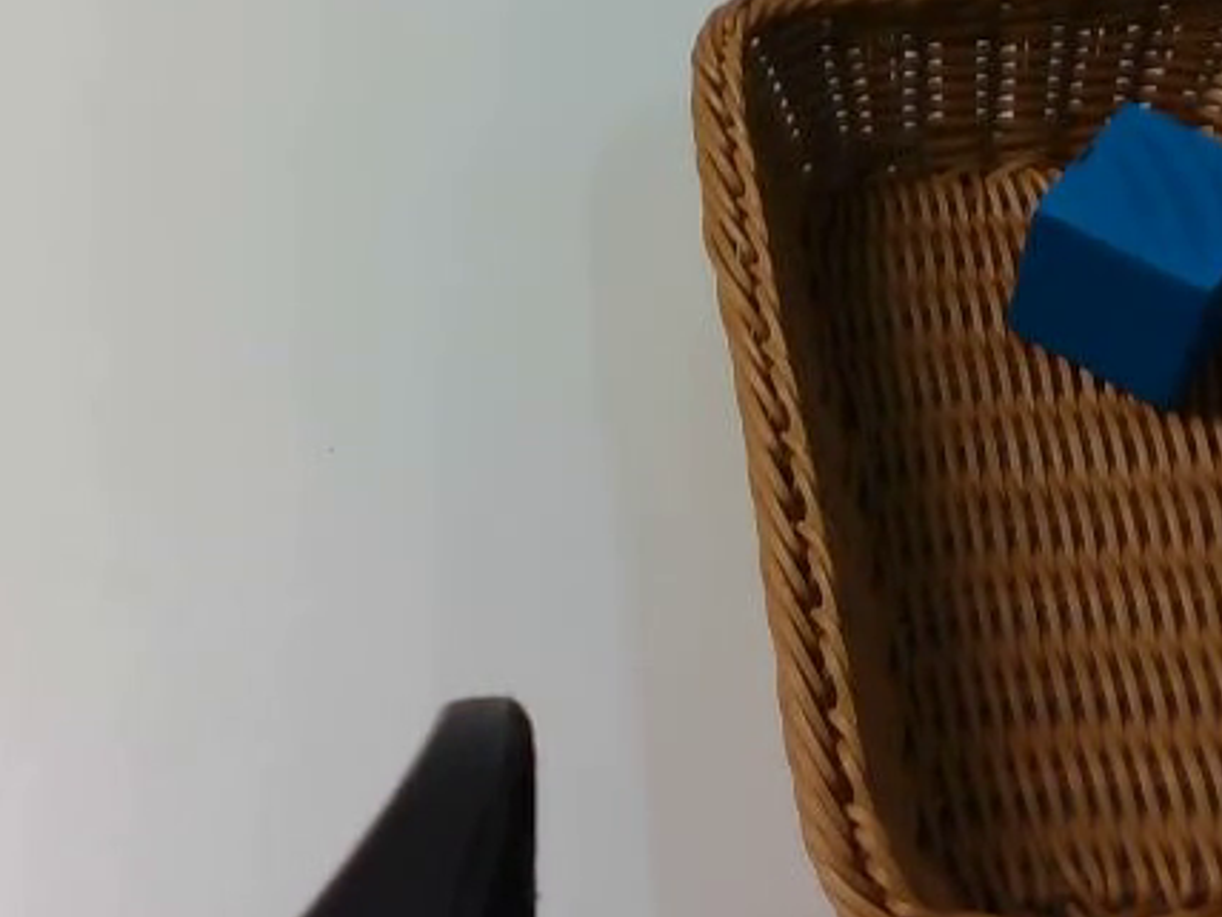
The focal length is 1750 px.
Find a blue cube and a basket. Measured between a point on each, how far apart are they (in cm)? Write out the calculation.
Blue cube: at (1149, 247), depth ≈ 44.6 cm
Basket: at (758, 344), depth ≈ 42.7 cm
Gap in the image plane ≈ 10.3 cm
Depth gap = 44.6 − 42.7 = 1.9 cm
Distance = √(gap in the image plane² + depth gap²) = √(10.3² + 1.9²) = 10.5 cm
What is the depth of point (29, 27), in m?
0.623
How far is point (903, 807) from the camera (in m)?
0.404
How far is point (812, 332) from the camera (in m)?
0.501
